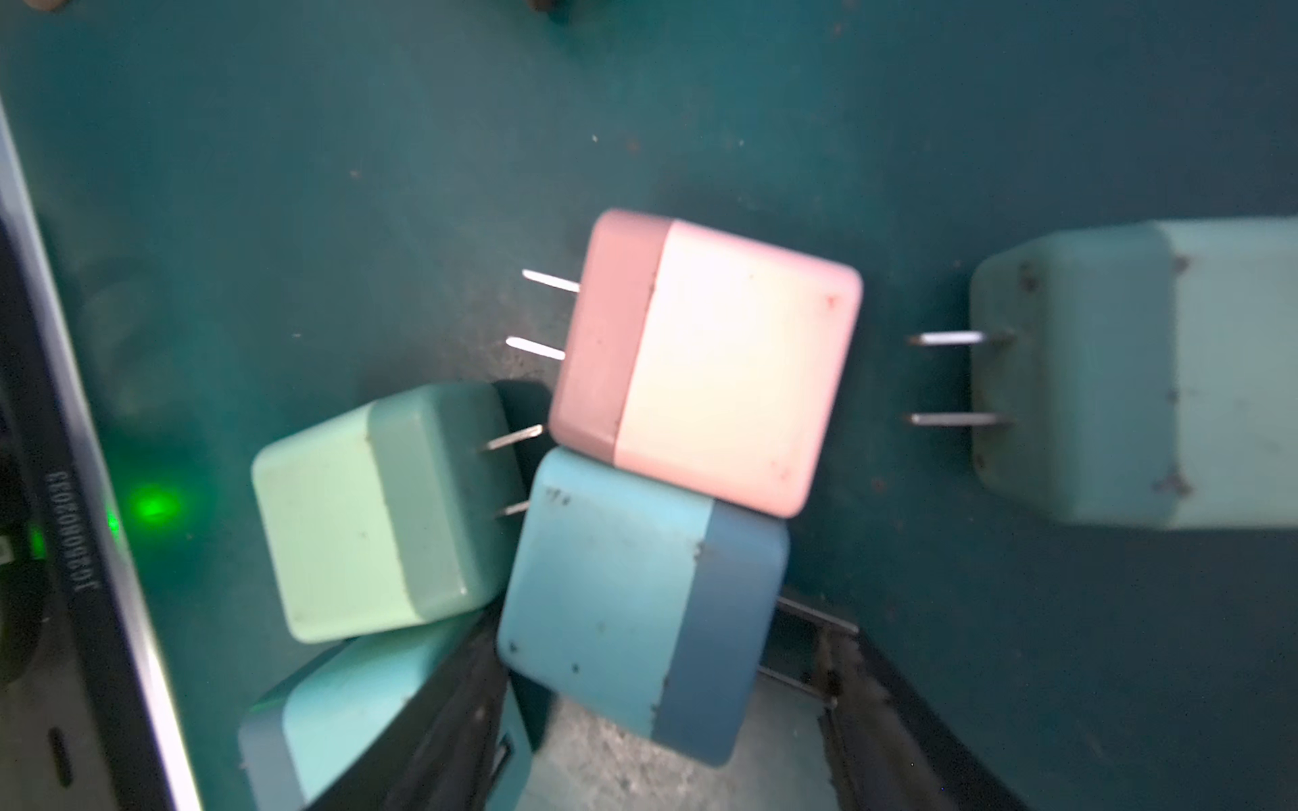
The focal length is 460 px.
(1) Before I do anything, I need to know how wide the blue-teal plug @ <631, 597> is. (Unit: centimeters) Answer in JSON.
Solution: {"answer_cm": 4.3}
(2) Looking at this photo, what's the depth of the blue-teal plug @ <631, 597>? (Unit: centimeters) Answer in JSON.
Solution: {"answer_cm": 7.5}
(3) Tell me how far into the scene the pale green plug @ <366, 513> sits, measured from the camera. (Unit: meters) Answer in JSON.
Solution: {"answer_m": 0.089}
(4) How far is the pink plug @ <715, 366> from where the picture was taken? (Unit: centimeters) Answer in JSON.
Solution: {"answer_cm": 7.5}
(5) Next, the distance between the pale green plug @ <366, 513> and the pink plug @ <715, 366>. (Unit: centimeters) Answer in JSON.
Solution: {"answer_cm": 7.3}
